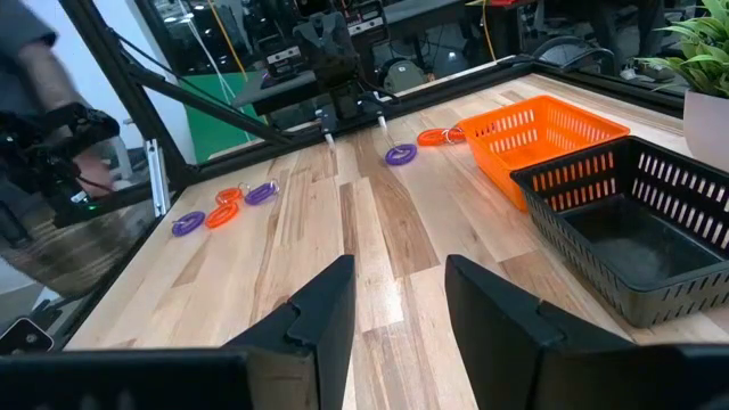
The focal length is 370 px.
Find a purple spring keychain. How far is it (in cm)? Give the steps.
Location: (190, 221)
Edge pixels: (172, 231), (204, 215)
Span in pixels = √((204 − 172)² + (231 − 215)²) = 36 px
Physical span ≈ 5.2 cm
Depth = focal length × physical span ÷ span in pixels = 370 × 5.2 ÷ 36 = 53.4 cm
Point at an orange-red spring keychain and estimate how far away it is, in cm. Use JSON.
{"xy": [441, 136], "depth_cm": 55.9}
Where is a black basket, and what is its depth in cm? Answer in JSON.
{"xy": [629, 201], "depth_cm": 32.0}
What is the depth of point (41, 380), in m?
0.036
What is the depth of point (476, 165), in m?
0.458
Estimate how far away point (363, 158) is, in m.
0.584
